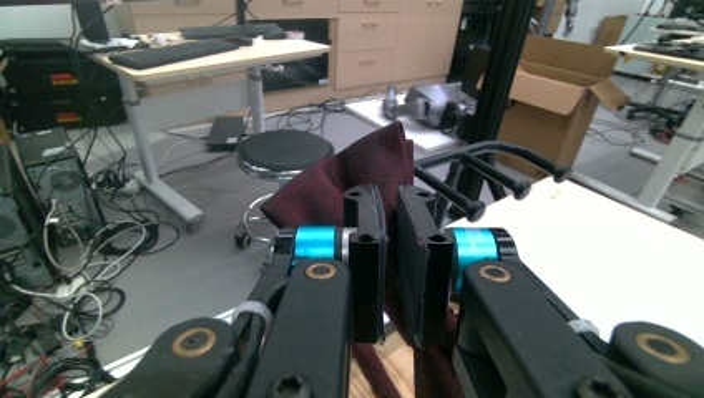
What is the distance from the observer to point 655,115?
3.06 metres

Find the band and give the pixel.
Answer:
(357, 178)

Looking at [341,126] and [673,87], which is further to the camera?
[673,87]

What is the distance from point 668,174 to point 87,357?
2.33m

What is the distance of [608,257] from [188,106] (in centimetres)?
164.5

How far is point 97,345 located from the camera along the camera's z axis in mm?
1023

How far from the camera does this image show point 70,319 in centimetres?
107.9

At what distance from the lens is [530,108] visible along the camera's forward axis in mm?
1881

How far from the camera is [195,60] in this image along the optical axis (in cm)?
119.0

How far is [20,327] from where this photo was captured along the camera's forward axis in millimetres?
1043

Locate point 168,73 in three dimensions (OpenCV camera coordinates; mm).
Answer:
(-548, -375, 1068)

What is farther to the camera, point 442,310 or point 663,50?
point 663,50

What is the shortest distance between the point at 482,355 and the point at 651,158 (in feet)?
9.78

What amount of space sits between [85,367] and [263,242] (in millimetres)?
665

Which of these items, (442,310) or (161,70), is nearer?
(442,310)

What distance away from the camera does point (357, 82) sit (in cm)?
296.4

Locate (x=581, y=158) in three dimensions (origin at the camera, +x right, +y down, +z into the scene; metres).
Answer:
(1.483, -0.264, 2.312)

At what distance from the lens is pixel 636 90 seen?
150.59 inches
